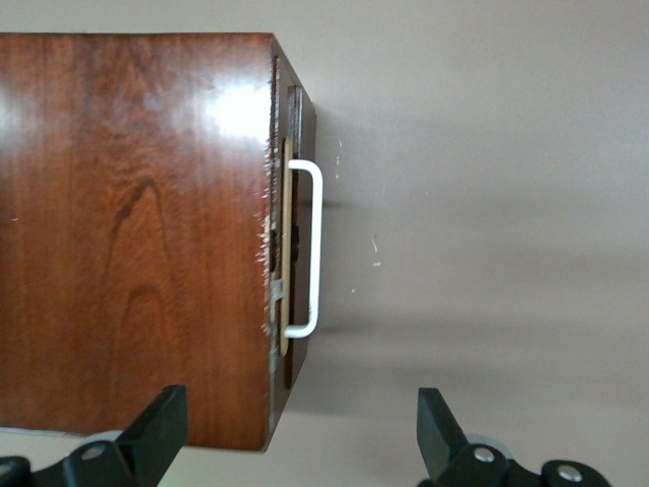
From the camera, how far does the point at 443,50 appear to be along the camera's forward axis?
0.482 meters

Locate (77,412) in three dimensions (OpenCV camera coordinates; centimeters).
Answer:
(-22.3, 14.7, 34.7)

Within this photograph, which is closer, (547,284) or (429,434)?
(429,434)

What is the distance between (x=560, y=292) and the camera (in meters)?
0.501

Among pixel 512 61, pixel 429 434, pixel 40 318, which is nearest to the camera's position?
pixel 429 434

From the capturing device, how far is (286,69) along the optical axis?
1.116 feet

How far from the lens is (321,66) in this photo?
1.631 ft

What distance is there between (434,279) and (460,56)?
280 mm

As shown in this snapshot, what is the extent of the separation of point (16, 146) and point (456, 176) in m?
0.456

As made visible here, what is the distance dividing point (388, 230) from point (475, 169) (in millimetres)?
132

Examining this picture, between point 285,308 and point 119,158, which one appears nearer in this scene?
point 119,158

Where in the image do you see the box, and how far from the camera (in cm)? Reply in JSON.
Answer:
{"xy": [132, 232], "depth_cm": 32.3}

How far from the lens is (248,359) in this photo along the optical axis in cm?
32.6

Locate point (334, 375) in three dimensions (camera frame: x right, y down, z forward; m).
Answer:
(0.009, 0.176, 0.541)

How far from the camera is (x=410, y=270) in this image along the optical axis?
51.6cm

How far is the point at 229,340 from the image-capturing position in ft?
1.070

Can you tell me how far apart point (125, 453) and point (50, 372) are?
301mm

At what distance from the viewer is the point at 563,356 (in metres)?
0.510
